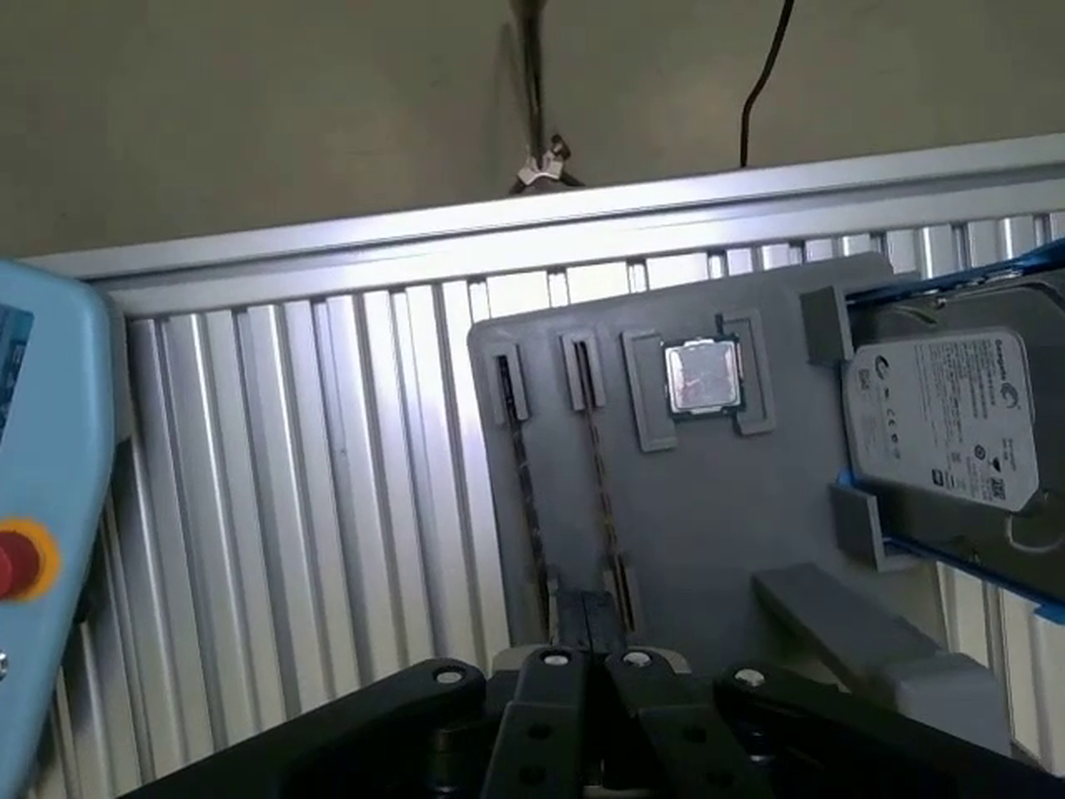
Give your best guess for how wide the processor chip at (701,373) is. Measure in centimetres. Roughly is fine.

3 centimetres.

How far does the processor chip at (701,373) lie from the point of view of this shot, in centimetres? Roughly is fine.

30 centimetres.

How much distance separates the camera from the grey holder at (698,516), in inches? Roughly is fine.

13 inches.

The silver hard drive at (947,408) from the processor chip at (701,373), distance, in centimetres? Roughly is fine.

10 centimetres.

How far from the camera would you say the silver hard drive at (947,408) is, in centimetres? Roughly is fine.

23 centimetres.

